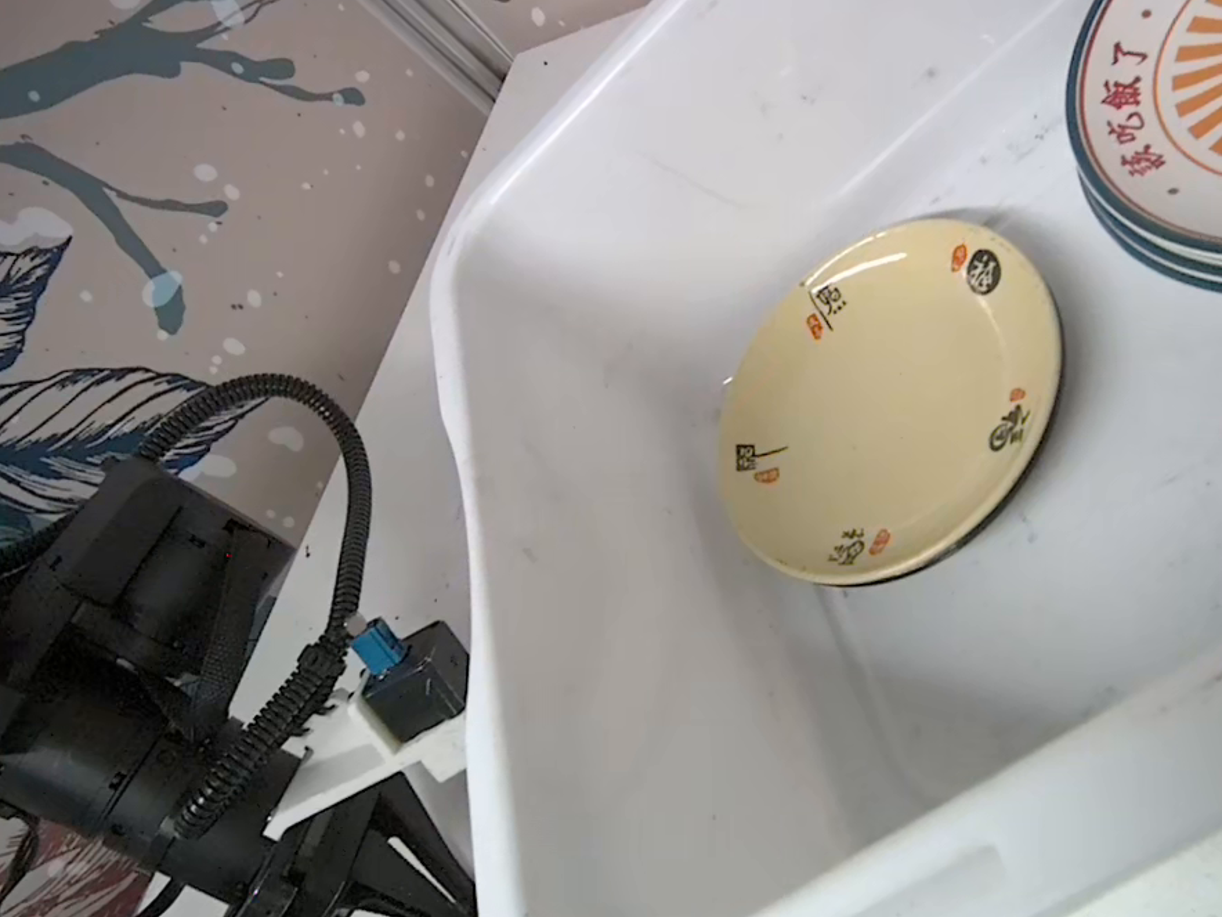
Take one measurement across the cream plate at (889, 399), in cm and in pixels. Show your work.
Real span ≈ 15.2 cm
Edge pixels: (747, 548), (1032, 262)
Span in pixels = √((1032 - 747)² + (548 - 262)²) = 404 px
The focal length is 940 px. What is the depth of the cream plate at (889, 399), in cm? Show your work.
Depth = focal length · real span / span in pixels = 940 · 15.2 / 404 = 35.4 cm
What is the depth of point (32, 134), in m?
0.61
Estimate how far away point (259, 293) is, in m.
0.72
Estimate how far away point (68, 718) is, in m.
0.34
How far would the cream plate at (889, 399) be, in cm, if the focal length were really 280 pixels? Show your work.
Depth = focal length · real span / span in pixels = 280 · 15.2 / 404 = 10.5 cm
